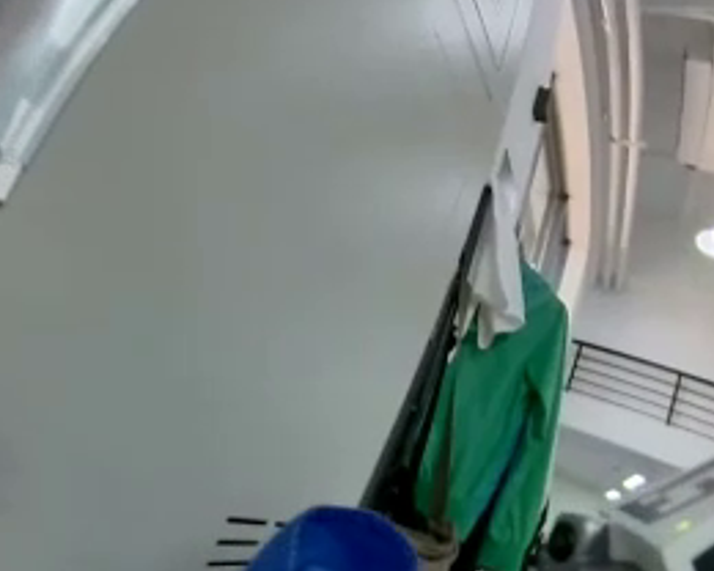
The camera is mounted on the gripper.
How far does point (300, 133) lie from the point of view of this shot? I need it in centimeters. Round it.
16 centimeters
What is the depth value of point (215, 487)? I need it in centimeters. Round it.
14 centimeters
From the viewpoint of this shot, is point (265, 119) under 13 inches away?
Yes
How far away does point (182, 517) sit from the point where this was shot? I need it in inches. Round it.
5 inches
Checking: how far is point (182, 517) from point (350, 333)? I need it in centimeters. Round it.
11 centimeters
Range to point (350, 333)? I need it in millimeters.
201 millimeters
